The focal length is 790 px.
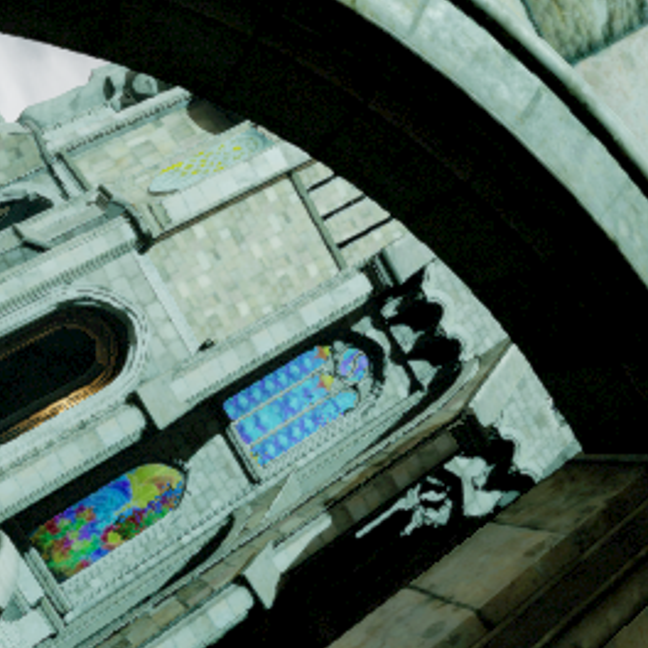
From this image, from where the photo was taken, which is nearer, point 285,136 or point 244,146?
point 285,136

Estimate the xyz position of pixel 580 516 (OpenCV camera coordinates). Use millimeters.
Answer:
(893, 685, 2705)

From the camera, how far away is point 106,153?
2866 cm

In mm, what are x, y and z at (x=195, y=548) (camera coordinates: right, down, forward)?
(-3495, 6132, 20649)

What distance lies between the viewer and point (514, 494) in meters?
24.4

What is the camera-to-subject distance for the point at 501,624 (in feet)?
7.96

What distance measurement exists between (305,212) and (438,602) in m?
21.8

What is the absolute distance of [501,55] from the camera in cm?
258

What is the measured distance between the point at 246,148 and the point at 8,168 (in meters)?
9.07

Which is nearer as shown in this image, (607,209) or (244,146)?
(607,209)

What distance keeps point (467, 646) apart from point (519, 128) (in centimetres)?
165

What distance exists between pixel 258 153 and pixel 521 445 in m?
11.8

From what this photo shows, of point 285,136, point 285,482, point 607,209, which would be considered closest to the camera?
point 607,209

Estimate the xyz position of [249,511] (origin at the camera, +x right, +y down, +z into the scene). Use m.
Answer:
(-2.02, 5.10, 20.56)

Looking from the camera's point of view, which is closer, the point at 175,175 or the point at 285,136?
the point at 285,136

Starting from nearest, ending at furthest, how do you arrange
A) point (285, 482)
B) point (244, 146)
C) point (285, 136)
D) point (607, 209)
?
point (607, 209) < point (285, 136) < point (285, 482) < point (244, 146)

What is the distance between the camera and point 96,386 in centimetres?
2604

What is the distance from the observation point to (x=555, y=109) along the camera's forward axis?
8.63ft

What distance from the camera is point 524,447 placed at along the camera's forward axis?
79.0 feet

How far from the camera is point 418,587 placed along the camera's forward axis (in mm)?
2823

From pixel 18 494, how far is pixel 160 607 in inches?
171

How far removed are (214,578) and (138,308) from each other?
26.1 ft

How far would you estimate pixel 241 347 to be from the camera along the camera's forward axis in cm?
1660
